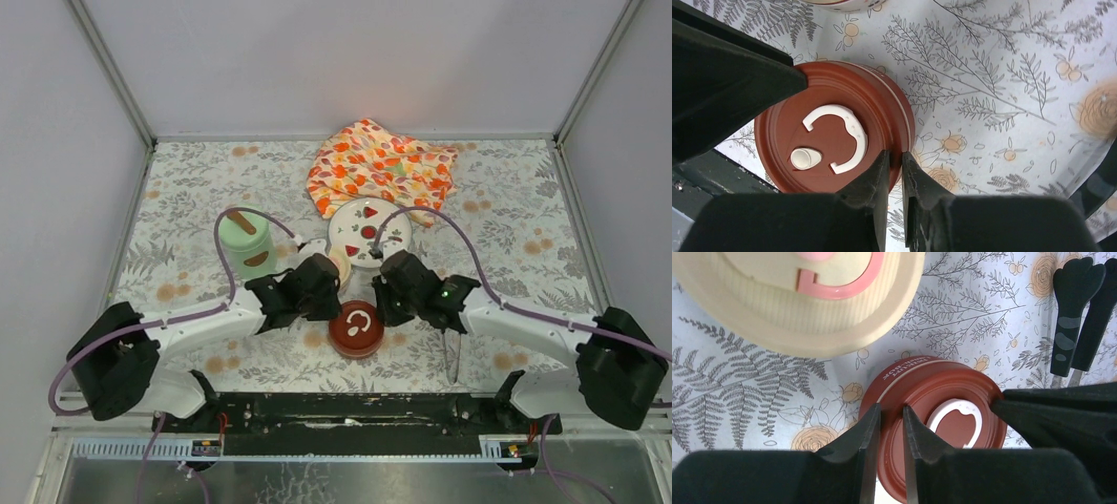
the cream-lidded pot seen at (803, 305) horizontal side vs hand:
left
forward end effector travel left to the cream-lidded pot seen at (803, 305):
18 millimeters
